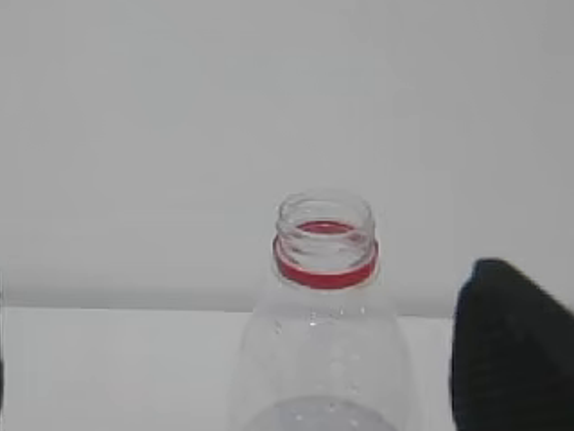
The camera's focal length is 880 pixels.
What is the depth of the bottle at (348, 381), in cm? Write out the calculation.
Real span ≈ 5.7 cm
Opposite edges: (232, 381), (411, 381)
Span in the image = 411 - 232 = 179 px
Distance = focal length * real span / span in the image = 880 * 5.7 / 179 = 28.0 cm
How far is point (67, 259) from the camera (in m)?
0.585
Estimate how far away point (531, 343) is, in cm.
9.2
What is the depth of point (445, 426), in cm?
47.9
